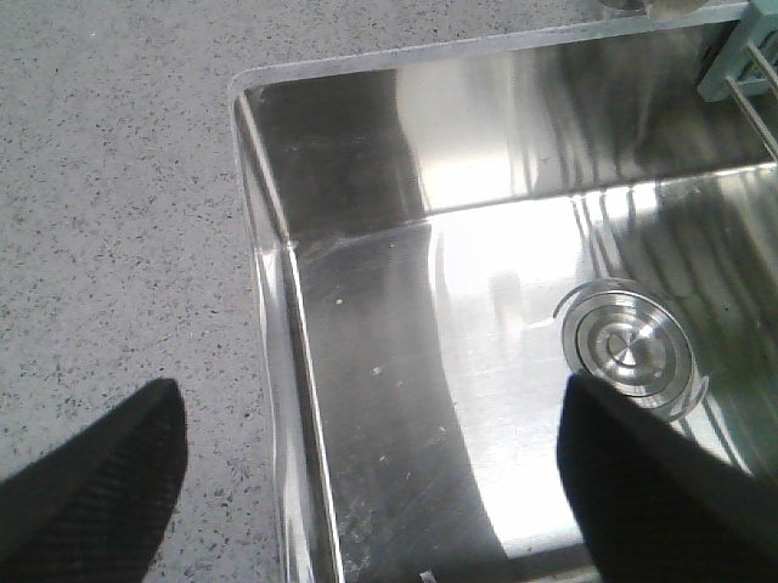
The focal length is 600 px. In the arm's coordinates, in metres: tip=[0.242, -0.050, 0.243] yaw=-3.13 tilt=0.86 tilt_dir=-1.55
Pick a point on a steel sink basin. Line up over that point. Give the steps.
Steel sink basin: pixel (401, 366)
Spot straight below the gripper: (361, 537)
Gap right in the picture ≈ 0.034 m
Gap up in the picture ≈ 0.132 m
Picture right, in the arm's axes = (cos(yaw), sin(yaw)) = (cos(-3.13), sin(-3.13)) = (-1.000, -0.012)
Picture up, in the arm's axes = (-sin(yaw), cos(yaw)) = (0.012, -1.000)
Move = gap right · picture right + gap up · picture up = 0.034 · (-1.000, -0.012) + 0.132 · (0.012, -1.000) = (-0.032, -0.132) m
Goal = tip + move = (0.242, -0.050) + (-0.032, -0.132) = (0.210, -0.182) m
Distance to move = √((-0.032)² + (-0.132)²) = 0.136 m
Lined up to begin with (within 0.02 m)? 0.136 ≥ 0.02, so no
